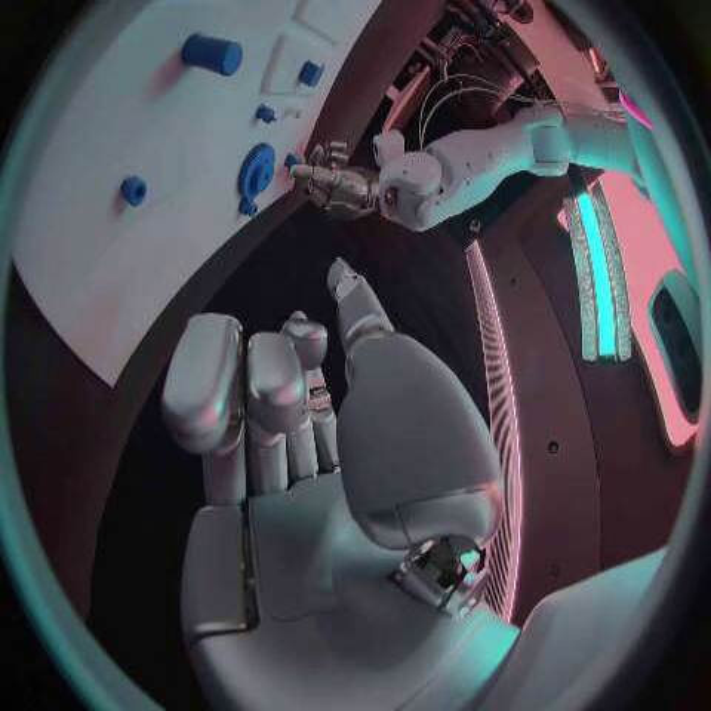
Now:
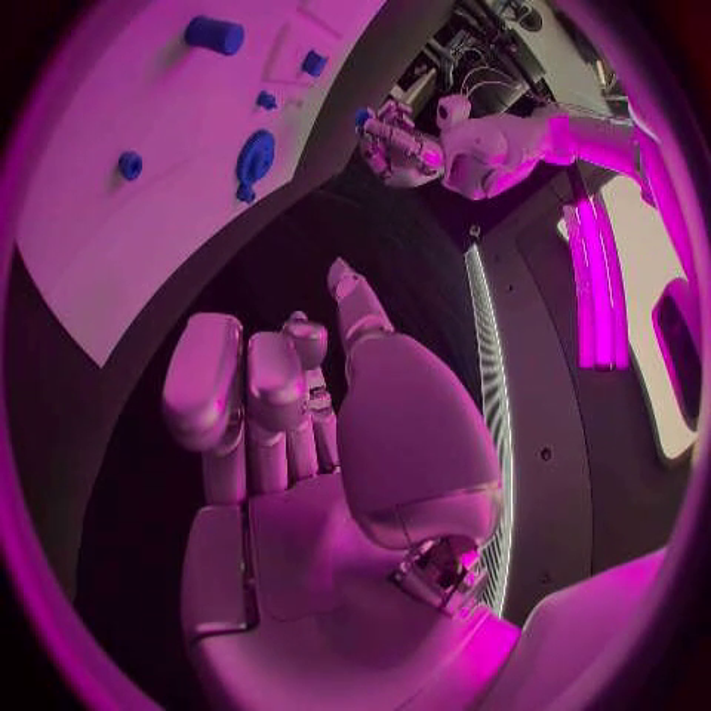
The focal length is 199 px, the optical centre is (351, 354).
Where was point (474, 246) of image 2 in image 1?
[475, 242]
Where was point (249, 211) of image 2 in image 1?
[251, 223]
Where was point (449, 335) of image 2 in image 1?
[452, 333]
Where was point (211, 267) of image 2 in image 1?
[215, 280]
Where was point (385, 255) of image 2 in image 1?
[387, 256]
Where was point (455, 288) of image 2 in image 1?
[457, 285]
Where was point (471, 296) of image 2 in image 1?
[474, 293]
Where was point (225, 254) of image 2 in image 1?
[229, 266]
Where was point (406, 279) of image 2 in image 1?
[408, 279]
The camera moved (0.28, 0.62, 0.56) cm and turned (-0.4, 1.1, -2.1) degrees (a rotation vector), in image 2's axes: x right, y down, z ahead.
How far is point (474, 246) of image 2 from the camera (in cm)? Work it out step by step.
In image 1: (475, 242)
Lens distortion: too large to triangulate
Depth by eye ≈ 235.8 cm
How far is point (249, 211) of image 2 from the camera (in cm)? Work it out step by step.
In image 1: (251, 223)
Lens distortion: too large to triangulate
Depth by eye ≈ 27.4 cm
